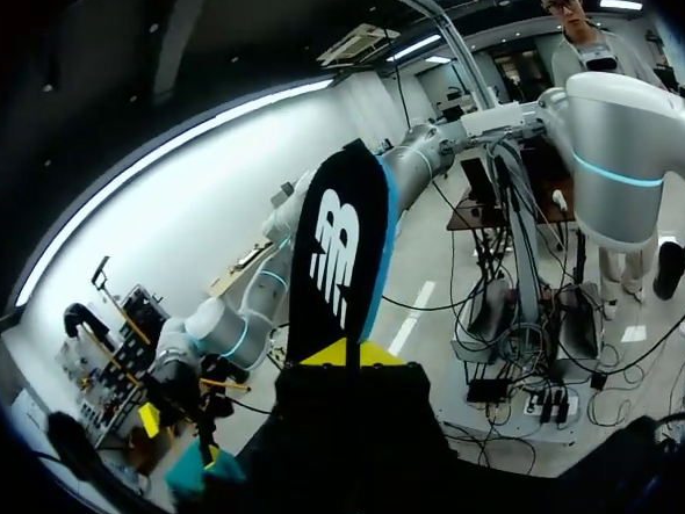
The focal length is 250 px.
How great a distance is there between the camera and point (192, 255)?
2.572 m

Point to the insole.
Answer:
(340, 246)

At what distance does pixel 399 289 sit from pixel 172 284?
2549mm

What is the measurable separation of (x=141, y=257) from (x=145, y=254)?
6.9 centimetres

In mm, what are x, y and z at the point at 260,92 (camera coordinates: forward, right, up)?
(2766, -1190, 2331)

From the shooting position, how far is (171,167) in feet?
7.674

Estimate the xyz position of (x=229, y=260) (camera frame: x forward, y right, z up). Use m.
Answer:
(2.890, -1.444, -0.049)

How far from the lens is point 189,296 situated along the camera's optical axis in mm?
2532

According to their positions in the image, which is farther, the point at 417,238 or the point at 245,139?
the point at 245,139

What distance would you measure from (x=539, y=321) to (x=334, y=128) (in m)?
4.276

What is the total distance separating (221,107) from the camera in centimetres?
239.7

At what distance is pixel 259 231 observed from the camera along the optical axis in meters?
3.179

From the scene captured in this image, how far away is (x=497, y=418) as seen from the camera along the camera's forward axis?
2.502 feet

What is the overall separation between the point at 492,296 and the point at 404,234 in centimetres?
182.0

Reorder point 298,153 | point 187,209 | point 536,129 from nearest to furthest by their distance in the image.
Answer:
point 536,129, point 187,209, point 298,153

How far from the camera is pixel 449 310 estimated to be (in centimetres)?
159.2

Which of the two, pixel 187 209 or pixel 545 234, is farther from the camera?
pixel 187 209

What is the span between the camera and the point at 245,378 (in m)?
2.174
